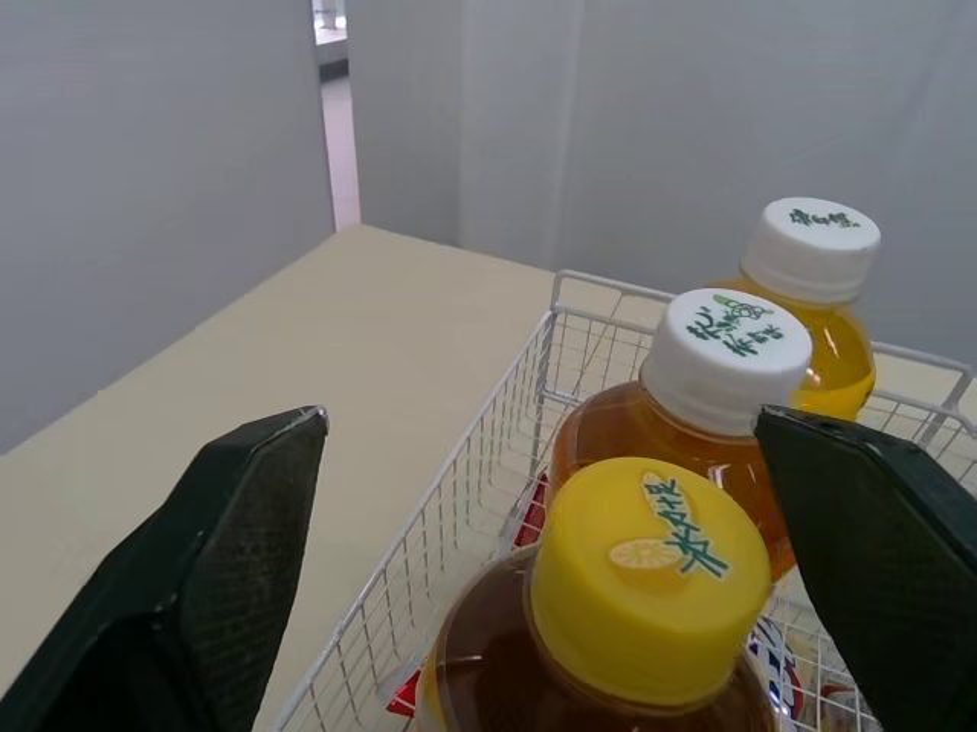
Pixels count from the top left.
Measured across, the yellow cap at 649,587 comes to 2.6 cm.
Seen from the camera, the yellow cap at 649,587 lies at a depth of 7.0 cm.
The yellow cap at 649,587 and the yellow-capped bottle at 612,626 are 0.6 cm apart.
